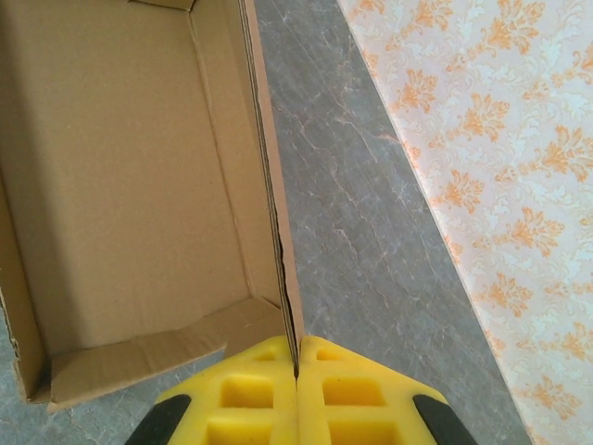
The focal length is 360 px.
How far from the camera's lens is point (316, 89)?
42.4 cm

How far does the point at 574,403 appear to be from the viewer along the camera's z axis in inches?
17.22

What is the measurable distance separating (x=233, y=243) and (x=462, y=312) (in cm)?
33.4

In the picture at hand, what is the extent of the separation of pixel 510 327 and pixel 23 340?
1.680ft

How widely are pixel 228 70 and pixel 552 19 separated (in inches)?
12.21

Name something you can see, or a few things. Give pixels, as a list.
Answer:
- thin side wall [270,167]

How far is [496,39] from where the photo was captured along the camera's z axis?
38.0 cm

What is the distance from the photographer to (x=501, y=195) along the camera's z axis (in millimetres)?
426

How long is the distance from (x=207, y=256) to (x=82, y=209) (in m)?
0.09

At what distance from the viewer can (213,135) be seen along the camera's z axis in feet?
0.91

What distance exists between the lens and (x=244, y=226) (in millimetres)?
278

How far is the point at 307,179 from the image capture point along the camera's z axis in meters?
0.39

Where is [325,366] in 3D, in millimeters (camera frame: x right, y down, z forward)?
(5, 30, 74)

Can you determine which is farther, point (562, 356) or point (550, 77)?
point (562, 356)

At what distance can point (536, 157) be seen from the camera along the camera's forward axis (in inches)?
15.19

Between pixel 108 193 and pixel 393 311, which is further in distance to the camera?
pixel 393 311

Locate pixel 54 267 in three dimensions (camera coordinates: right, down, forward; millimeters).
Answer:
(-151, 30, 221)

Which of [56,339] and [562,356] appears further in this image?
[562,356]
